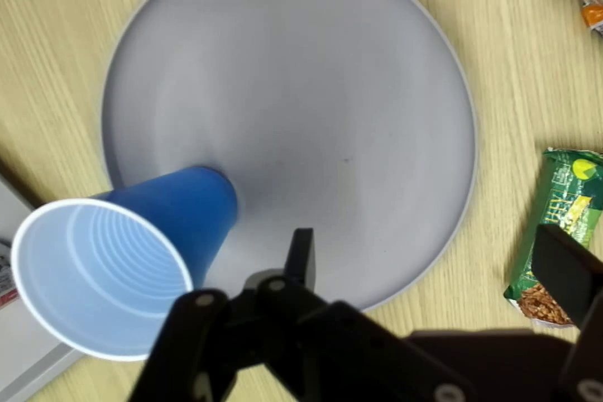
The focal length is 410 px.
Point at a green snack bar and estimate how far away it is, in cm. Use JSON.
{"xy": [581, 190], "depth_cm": 26.6}
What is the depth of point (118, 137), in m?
0.30
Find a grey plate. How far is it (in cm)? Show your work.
Position in the image: (333, 101)
Edge pixels: (104, 155), (475, 155)
Span in pixels = 475 − 104 = 371 px
Actual span ≈ 26.4 cm
Distance from the camera = focal length × actual span ÷ span in pixels = 410 × 26.4 ÷ 371 = 29.2 cm
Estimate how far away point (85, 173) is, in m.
0.32
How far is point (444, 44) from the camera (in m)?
0.26
